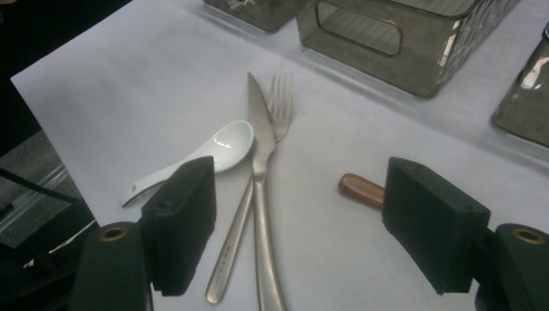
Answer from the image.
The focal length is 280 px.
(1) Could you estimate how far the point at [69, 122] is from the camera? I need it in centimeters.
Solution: approximately 32.5 centimetres
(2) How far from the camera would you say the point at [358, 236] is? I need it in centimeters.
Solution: approximately 19.3 centimetres
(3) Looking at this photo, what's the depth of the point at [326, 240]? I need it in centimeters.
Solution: approximately 19.6 centimetres
